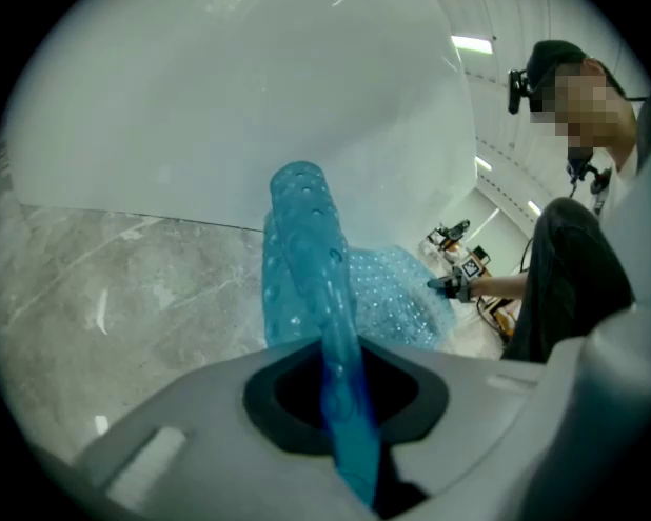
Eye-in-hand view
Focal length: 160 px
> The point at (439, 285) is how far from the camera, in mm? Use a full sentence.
Relative to the camera, the point at (439, 285) sits at a depth of 466 millimeters.
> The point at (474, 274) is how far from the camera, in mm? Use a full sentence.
Relative to the camera, the point at (474, 274) sits at a depth of 392 millimeters.
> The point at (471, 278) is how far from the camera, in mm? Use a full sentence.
Relative to the camera, the point at (471, 278) sits at a depth of 397 millimeters.
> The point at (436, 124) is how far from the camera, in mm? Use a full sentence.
Relative to the camera, the point at (436, 124) sits at a depth of 263 millimeters.
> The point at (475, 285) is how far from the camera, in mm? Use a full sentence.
Relative to the camera, the point at (475, 285) sits at a depth of 392 millimeters.
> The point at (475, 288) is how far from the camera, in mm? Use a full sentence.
Relative to the camera, the point at (475, 288) sits at a depth of 395 millimeters.
